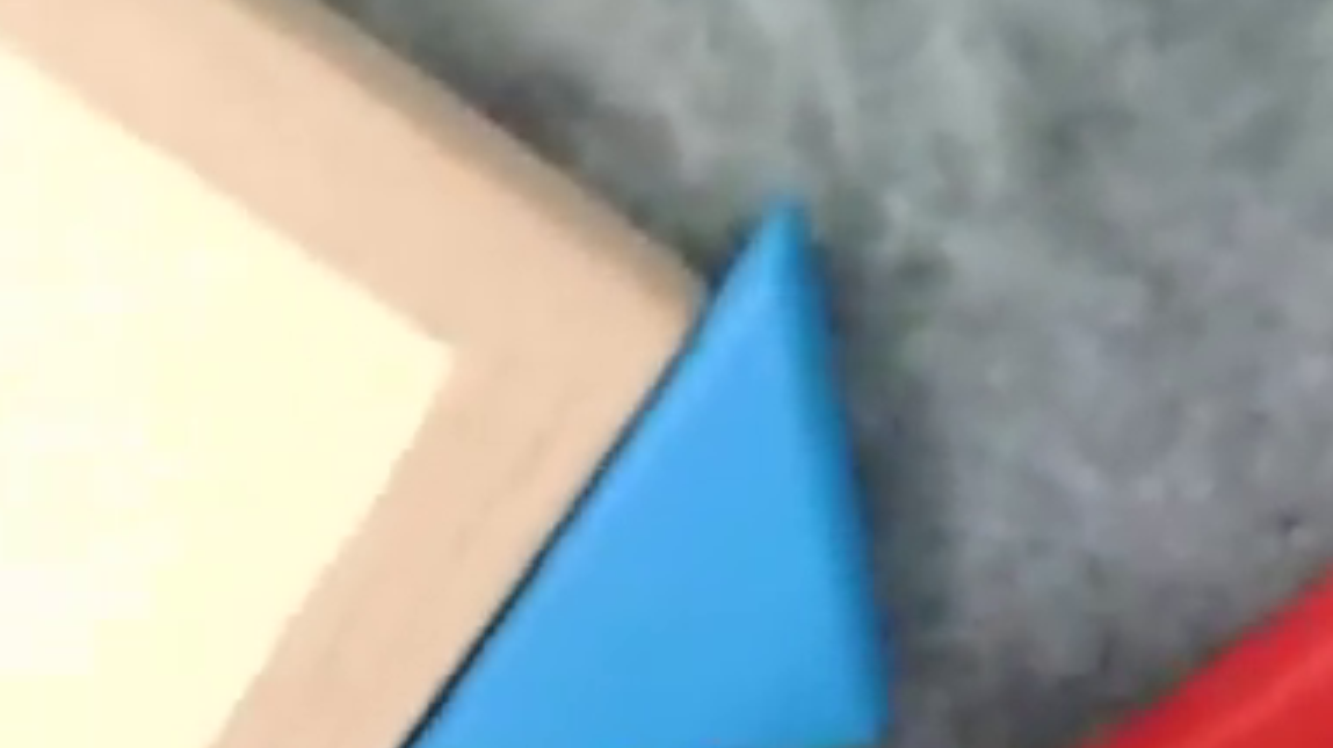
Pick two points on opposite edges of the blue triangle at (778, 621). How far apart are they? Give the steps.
Actual span ≈ 2.4 cm
Edges: (587, 495), (886, 693)
Apparent span = sqrt((886 - 587)^2 + (693 - 495)^2) = 359 px
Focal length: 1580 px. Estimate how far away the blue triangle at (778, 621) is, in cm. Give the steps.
Depth = focal length * actual span / apparent span = 1580 * 2.4 / 359 = 10.6 cm
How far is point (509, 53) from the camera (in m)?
0.092
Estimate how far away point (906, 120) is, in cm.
9.3
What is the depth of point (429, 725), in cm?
10.9
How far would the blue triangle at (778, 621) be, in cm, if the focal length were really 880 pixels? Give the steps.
Depth = focal length * actual span / apparent span = 880 * 2.4 / 359 = 5.9 cm
